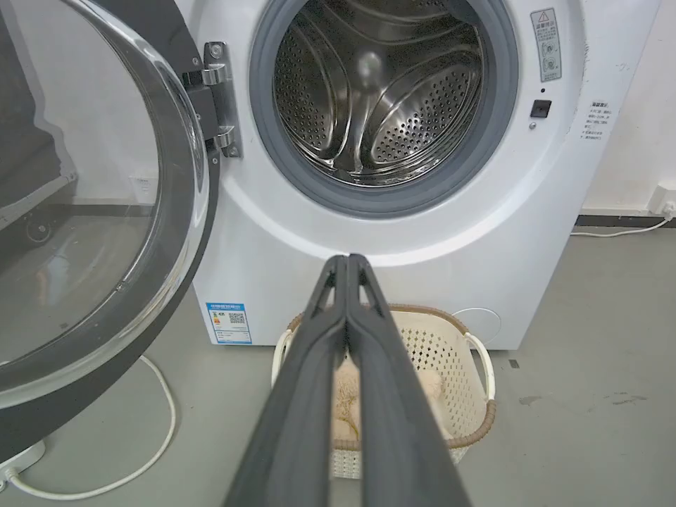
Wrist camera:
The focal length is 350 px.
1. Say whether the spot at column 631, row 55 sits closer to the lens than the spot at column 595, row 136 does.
Yes.
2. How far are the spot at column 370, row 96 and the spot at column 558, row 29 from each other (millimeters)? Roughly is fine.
Around 437 millimeters, point to point.
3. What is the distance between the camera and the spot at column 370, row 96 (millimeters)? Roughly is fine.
Around 755 millimeters.
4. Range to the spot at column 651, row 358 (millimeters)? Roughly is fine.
I'd say 672 millimeters.
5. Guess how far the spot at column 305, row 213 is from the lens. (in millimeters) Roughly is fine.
Estimated at 527 millimeters.
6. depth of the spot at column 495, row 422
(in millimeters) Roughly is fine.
581 millimeters from the camera.
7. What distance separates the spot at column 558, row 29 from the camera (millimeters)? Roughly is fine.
That's 368 millimeters.
